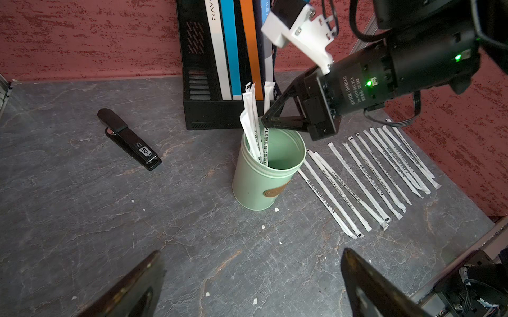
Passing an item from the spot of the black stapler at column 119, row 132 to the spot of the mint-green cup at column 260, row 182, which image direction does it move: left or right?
right

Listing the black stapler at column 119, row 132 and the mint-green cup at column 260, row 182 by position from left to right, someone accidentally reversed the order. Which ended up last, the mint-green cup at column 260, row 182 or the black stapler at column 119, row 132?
the black stapler

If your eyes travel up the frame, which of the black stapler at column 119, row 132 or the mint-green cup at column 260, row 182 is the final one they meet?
the black stapler

